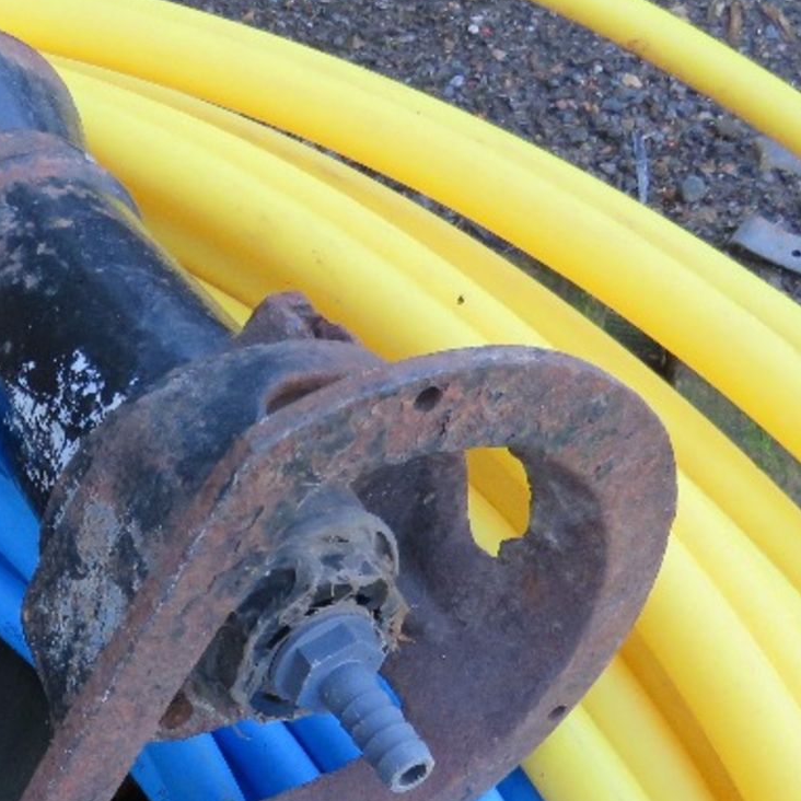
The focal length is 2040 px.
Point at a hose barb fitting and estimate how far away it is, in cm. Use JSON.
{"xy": [351, 692], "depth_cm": 42.8}
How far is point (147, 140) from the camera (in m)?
0.61
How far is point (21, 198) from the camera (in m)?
0.52
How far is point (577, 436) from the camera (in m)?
0.43
